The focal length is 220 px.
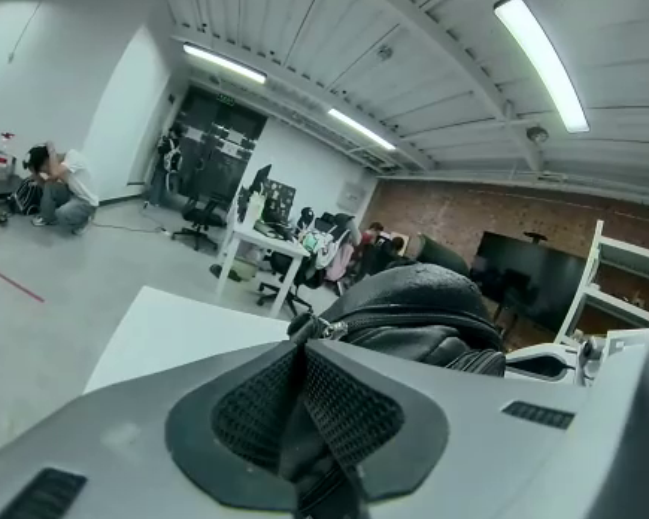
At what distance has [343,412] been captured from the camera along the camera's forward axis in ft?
0.286

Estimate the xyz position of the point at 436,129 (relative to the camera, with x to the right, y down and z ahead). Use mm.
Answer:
(1647, -1807, 2779)

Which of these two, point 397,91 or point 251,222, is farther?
point 397,91

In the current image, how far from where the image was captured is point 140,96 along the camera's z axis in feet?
6.634

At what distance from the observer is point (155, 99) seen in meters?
2.427

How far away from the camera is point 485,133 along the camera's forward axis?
2345mm

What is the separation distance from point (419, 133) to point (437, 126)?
15.94 inches

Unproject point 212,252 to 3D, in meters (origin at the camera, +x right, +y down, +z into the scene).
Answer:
(-1.513, -0.069, 2.834)

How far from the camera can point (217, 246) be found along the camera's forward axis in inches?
119.01

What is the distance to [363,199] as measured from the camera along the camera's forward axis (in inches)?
195.90

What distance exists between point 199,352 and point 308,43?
3091 mm

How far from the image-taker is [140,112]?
7.319 feet

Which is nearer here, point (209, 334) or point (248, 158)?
point (209, 334)

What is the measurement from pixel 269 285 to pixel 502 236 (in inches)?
107.47

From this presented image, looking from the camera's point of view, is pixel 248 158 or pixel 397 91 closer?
pixel 397 91

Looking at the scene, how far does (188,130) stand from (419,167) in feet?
15.482

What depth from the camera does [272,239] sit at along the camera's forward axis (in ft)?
5.397
